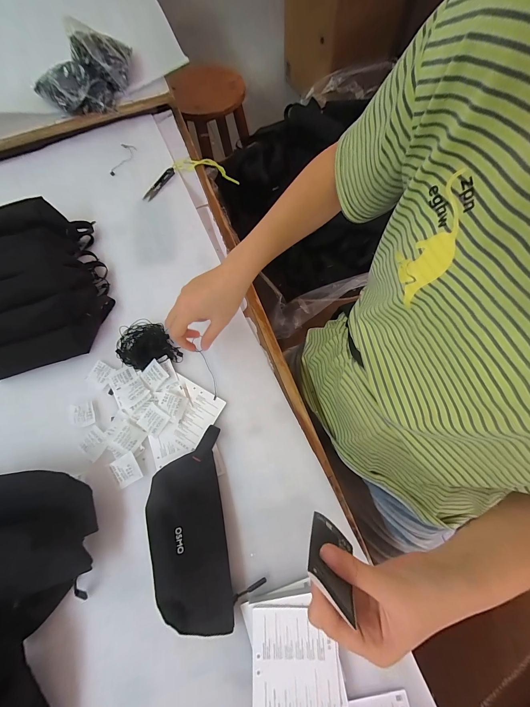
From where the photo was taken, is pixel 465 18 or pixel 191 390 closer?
pixel 465 18

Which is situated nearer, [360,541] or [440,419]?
[440,419]

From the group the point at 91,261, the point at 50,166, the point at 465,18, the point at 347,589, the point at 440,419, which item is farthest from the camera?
the point at 50,166

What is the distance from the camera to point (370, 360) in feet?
1.081

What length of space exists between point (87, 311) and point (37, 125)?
0.499 m

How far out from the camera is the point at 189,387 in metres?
0.429

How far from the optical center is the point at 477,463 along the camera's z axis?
0.264 meters

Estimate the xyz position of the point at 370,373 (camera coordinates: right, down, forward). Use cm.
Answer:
(12.6, 2.4, 33.2)

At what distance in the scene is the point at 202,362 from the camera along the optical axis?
44.2 cm

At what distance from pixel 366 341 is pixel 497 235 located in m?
0.166

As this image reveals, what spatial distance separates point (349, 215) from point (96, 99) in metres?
0.663

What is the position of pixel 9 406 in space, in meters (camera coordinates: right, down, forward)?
(-0.399, 0.082, 0.435)

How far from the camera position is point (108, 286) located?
0.500 metres

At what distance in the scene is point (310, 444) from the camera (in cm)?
39.4

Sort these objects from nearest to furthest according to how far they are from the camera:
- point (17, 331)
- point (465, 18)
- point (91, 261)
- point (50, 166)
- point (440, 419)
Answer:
point (465, 18), point (440, 419), point (17, 331), point (91, 261), point (50, 166)

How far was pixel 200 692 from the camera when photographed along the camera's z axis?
0.306 metres

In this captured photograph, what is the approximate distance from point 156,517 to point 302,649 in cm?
21.3

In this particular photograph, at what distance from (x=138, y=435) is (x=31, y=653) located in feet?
0.839

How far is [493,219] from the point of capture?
18.2 centimetres

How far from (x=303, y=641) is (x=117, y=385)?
15.78 inches

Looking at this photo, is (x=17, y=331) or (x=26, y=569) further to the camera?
(x=17, y=331)

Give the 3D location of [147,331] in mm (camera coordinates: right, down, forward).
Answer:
(-190, -35, 449)

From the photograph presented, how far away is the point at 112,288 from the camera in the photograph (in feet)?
1.640
